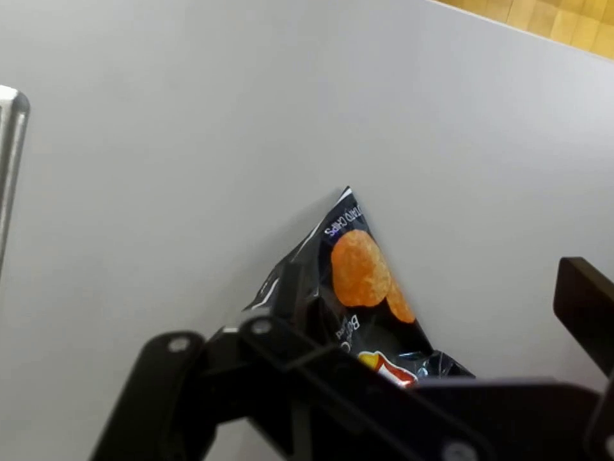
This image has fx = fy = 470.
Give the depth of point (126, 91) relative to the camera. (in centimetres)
26.2 centimetres

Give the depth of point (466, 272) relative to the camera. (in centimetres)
28.6 centimetres

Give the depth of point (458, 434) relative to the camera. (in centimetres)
7.0 centimetres

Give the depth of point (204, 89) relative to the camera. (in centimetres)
26.3 centimetres

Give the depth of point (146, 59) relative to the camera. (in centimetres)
25.9 centimetres

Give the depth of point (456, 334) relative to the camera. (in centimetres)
29.3 centimetres

